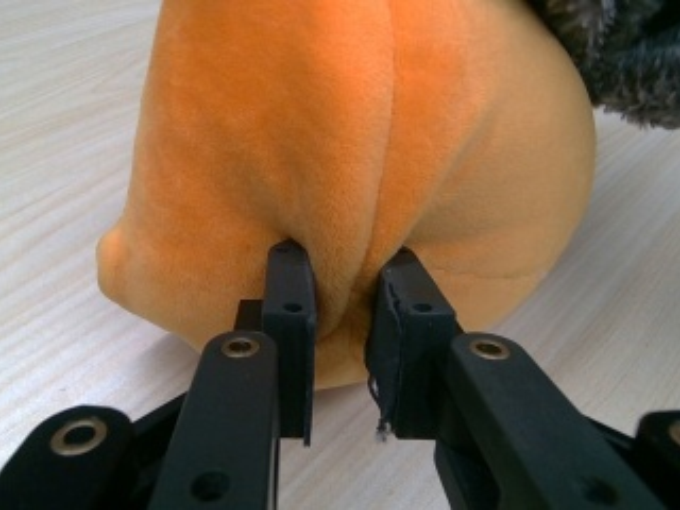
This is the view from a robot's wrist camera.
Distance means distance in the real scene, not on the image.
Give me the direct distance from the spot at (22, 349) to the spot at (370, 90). About 143 millimetres.
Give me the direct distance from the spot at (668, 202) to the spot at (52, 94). About 315 millimetres.
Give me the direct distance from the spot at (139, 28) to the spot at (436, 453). About 296 millimetres.
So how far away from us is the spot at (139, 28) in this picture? About 274 millimetres.
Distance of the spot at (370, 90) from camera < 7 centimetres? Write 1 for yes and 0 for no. 0
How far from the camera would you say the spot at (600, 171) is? About 247 millimetres.
